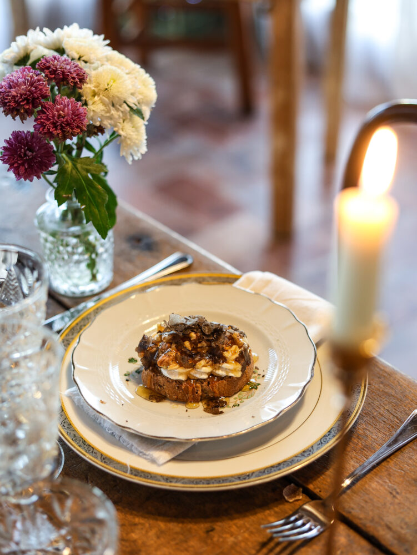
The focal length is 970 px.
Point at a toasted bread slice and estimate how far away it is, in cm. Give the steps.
Pixel: (195, 385)
Endpoints: (143, 384), (246, 383)
Span in pixels = √((246 − 143)² + (384 − 383)²) = 103 px
True span ≈ 8.8 cm
Depth = focal length × true span ÷ span in pixels = 970 × 8.8 ÷ 103 = 82.9 cm
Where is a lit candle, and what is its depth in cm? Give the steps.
Pixel: (364, 240)
Endpoints: (349, 347), (382, 127)
Span in pixels = √((382 − 349)² + (347 − 127)²) = 222 px
True span ≈ 13.4 cm
Depth = focal length × true span ÷ span in pixels = 970 × 13.4 ÷ 222 = 58.5 cm
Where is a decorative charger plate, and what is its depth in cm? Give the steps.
Pixel: (219, 453)
Endpoints: (59, 418), (341, 433)
Span in pixels = √((341 − 59)² + (433 − 418)²) = 282 px
True span ≈ 23.1 cm
Depth = focal length × true span ÷ span in pixels = 970 × 23.1 ÷ 282 = 79.5 cm
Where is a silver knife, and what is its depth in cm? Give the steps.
Pixel: (142, 277)
Endpoints: (43, 324), (190, 255)
Span in pixels = √((190 − 43)² + (324 − 255)²) = 162 px
True span ≈ 17.4 cm
Depth = focal length × true span ÷ span in pixels = 970 × 17.4 ÷ 162 = 104.2 cm
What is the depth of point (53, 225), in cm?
100.1
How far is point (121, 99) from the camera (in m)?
0.907
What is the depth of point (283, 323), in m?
0.897
